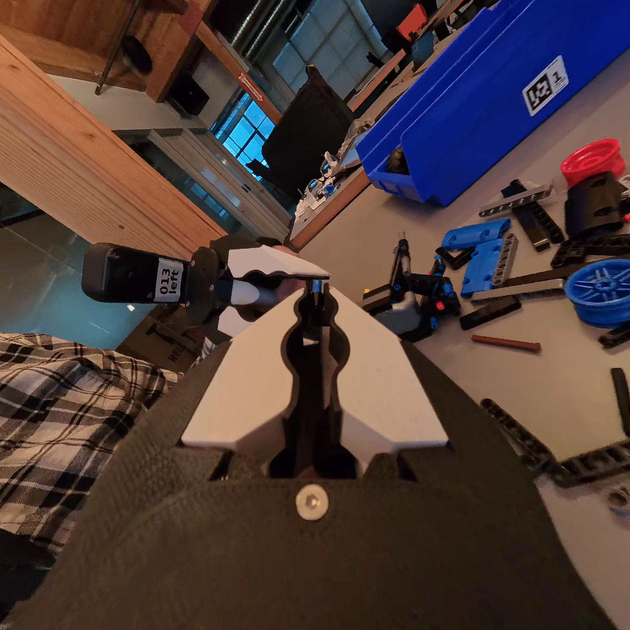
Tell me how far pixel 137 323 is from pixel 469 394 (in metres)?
3.160

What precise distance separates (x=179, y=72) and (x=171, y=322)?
15.820ft

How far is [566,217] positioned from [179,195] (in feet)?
2.493

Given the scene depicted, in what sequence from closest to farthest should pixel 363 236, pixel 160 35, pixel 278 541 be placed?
pixel 278 541
pixel 363 236
pixel 160 35

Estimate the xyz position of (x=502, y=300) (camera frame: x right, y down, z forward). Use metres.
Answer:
(0.129, -0.009, 0.187)

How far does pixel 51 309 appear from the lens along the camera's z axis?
1934 millimetres

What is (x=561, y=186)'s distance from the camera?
209mm

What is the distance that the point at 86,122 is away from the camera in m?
0.579

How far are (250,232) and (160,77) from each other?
8.507 feet

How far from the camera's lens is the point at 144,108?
12.626 feet

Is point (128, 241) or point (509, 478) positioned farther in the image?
point (128, 241)

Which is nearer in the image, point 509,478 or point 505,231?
point 509,478

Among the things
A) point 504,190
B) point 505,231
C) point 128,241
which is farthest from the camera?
point 128,241

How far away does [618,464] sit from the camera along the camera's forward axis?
0.105 m

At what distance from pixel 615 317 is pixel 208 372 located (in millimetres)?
191

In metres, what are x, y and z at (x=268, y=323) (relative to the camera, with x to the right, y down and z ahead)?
(-0.018, 0.003, 0.103)

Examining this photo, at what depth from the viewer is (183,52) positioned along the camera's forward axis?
12.993 feet

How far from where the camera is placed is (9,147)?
0.510 m

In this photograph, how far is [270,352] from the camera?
8.9 centimetres

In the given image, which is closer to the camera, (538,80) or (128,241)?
(538,80)

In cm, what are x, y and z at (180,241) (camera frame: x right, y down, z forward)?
(-30.5, -16.4, 61.3)

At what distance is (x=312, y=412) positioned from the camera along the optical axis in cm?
25.3

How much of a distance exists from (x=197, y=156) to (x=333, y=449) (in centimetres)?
540.2
